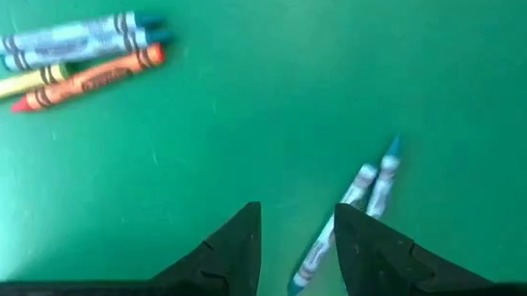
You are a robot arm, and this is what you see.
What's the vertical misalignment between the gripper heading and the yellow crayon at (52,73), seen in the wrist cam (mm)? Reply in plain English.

It's 44 mm up.

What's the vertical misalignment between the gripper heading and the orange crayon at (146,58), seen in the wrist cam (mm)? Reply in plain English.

It's 51 mm up.

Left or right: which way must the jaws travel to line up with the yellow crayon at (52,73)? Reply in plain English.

Left, that's it.

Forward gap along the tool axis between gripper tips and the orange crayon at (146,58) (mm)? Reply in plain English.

68 mm forward.

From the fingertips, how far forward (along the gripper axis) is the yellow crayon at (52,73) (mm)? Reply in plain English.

That'd be 70 mm.

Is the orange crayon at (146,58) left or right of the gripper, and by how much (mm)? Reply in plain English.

73 mm to the left, roughly.

